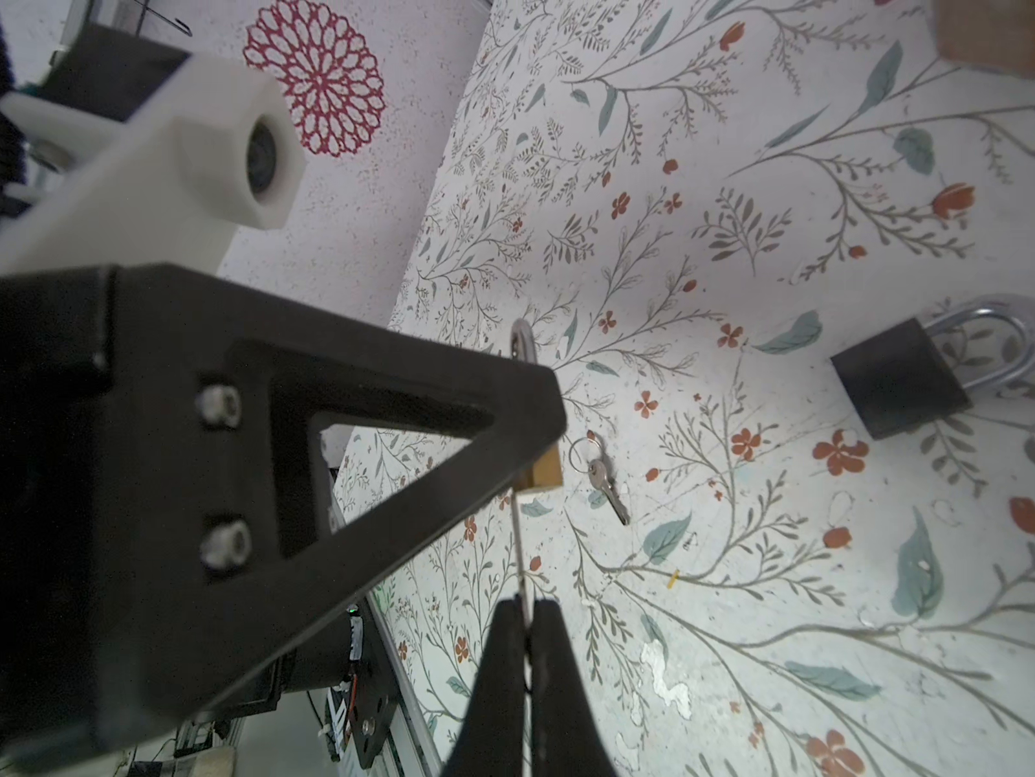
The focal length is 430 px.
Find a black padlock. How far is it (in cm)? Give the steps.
Position in the image: (898, 379)
Opposite edges: (930, 322), (962, 409)
Span in the image = sqrt((962 - 930)^2 + (409 - 322)^2) = 93 px
Real span: about 3.2 cm
Depth = focal length * real span / span in the image = 430 * 3.2 / 93 = 14.8 cm
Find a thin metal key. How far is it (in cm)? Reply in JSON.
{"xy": [600, 478], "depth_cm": 24.6}
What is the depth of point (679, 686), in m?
0.190
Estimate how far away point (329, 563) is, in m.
0.071
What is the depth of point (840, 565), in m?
0.157
